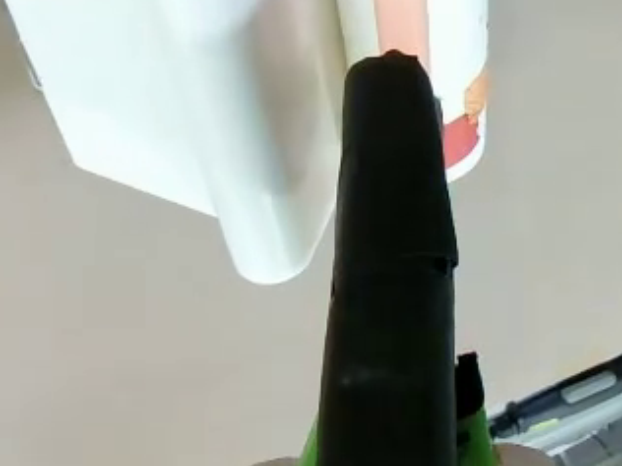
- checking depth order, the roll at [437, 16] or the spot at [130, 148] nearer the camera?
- the roll at [437, 16]
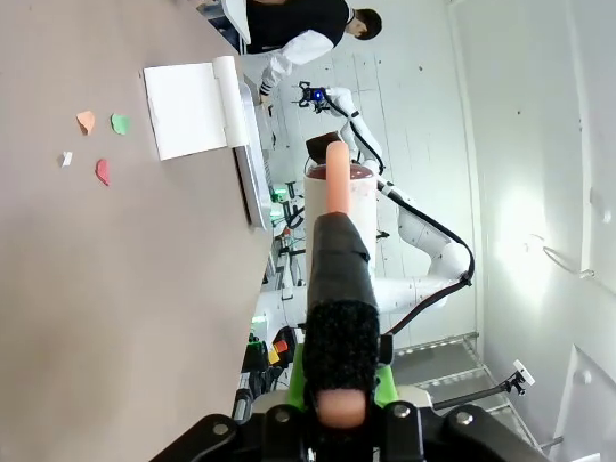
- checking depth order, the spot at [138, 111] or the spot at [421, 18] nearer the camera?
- the spot at [138, 111]
